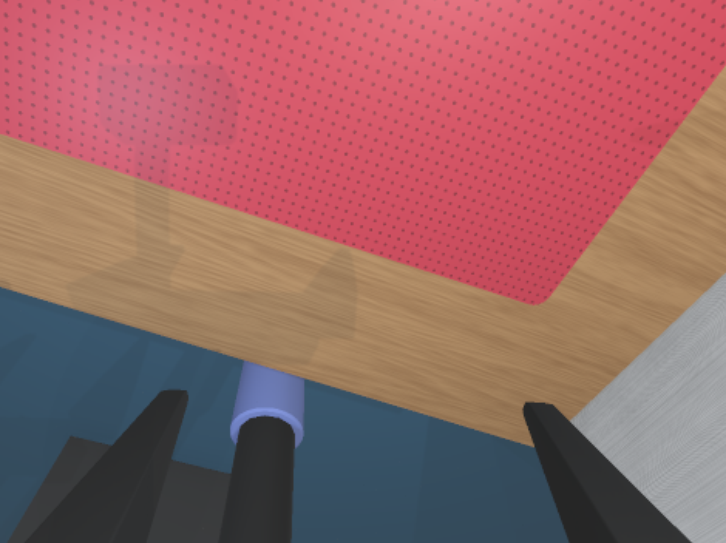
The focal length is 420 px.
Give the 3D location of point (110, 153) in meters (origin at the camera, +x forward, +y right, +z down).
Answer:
(0.340, -0.216, -0.100)

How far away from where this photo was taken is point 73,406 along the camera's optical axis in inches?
50.34

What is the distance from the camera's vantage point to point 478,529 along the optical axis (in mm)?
1835

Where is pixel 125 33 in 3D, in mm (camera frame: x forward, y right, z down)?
(301, -178, -177)

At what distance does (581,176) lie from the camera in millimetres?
401

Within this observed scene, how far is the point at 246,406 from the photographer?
488 millimetres

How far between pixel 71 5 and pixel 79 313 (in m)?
1.063

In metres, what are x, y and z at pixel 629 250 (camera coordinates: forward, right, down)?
(0.447, 0.257, -0.019)

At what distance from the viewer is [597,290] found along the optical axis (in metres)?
0.468

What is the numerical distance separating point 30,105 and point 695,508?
0.738 meters

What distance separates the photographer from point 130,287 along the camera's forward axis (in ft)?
1.332

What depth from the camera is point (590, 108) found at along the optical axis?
14.64 inches

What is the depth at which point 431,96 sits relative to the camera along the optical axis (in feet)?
1.152

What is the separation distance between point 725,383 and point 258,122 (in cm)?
55.3

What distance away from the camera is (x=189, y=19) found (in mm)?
303
